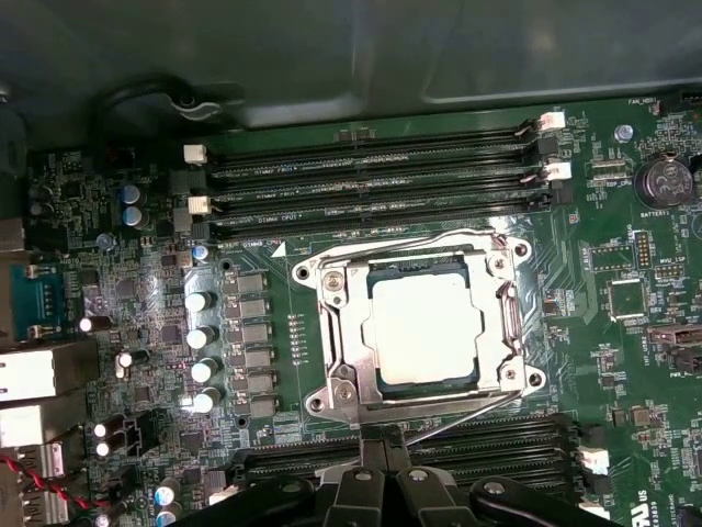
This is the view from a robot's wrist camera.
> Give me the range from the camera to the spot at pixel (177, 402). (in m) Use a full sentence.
Looking through the camera, the spot at pixel (177, 402) is about 0.182 m away.
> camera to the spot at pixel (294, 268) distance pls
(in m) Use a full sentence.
From where the picture was taken, the spot at pixel (294, 268) is about 0.183 m away.
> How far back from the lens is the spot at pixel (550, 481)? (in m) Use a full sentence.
In this image, the depth of the spot at pixel (550, 481) is roughly 0.179 m.
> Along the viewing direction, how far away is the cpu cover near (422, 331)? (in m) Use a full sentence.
In camera coordinates, the cpu cover near (422, 331) has a depth of 0.177 m.
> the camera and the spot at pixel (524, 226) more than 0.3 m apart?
No.
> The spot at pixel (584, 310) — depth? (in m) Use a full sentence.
From the viewpoint of this photo, the spot at pixel (584, 310) is 0.187 m away.
